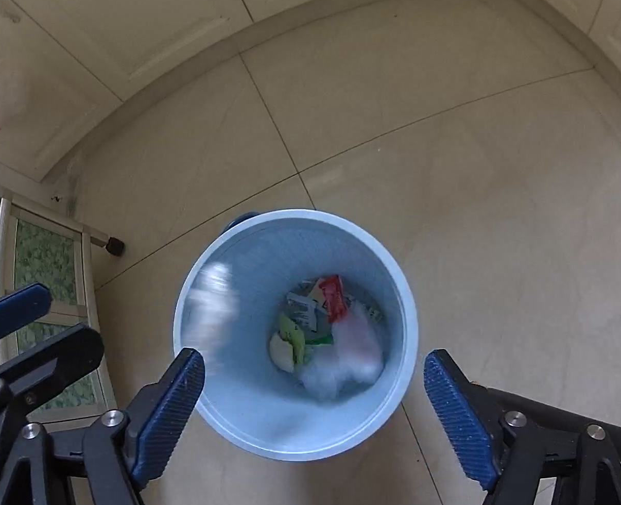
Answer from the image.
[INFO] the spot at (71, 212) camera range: 726 mm.
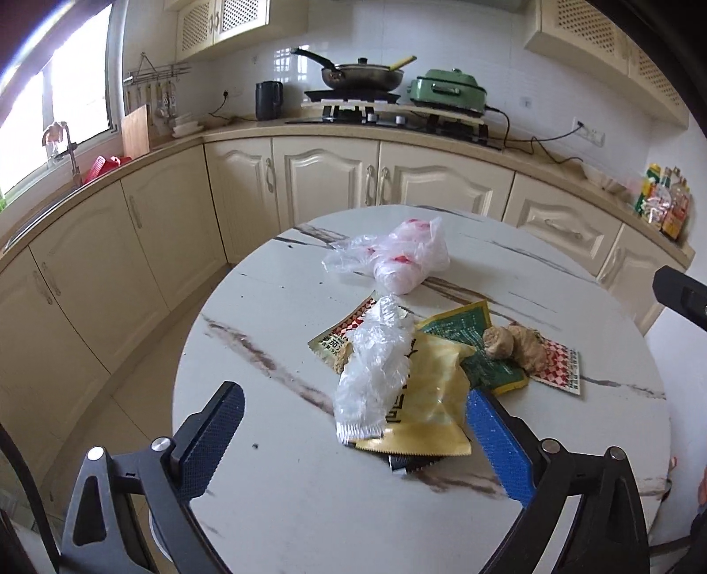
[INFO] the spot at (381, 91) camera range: 843 mm.
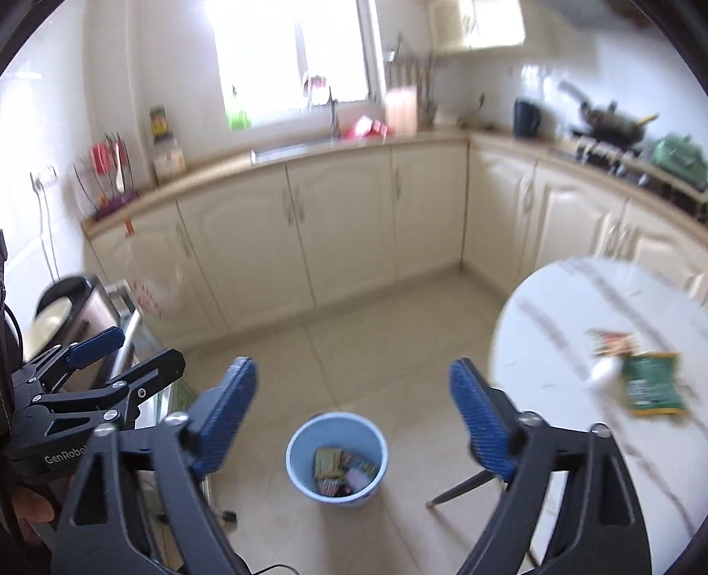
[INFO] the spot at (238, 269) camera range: 1126 mm.
